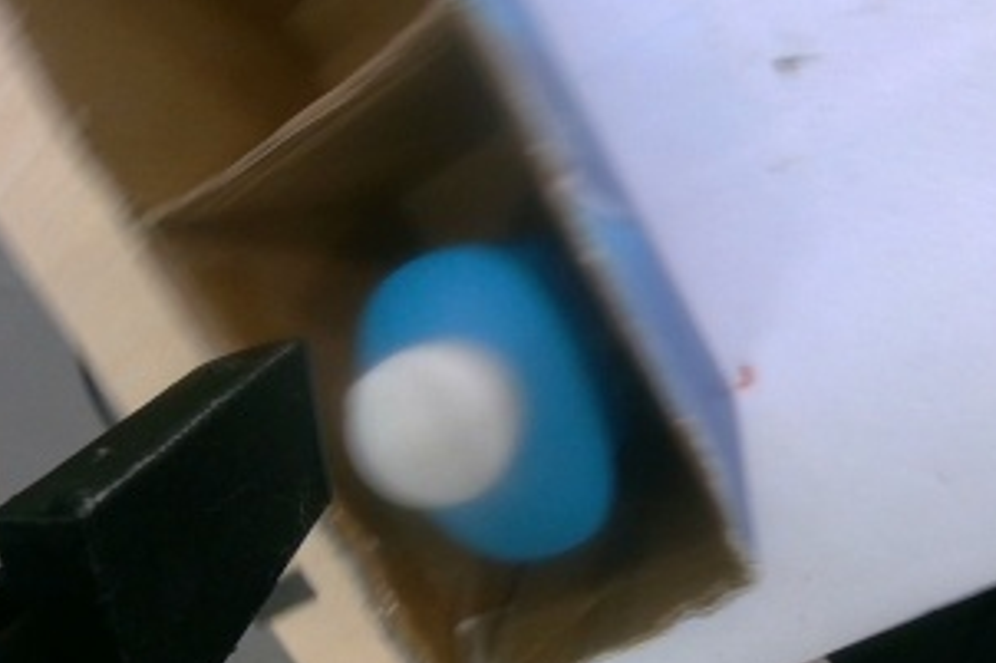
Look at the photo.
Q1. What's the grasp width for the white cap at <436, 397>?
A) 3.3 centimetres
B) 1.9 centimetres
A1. A

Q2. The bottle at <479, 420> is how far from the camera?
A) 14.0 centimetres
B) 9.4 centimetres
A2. A

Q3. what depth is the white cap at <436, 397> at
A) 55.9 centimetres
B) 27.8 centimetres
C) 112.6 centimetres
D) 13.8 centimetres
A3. D

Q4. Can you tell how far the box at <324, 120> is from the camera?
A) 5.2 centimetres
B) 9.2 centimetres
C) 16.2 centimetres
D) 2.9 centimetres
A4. C

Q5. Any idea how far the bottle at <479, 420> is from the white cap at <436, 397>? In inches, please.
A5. 0.4 inches

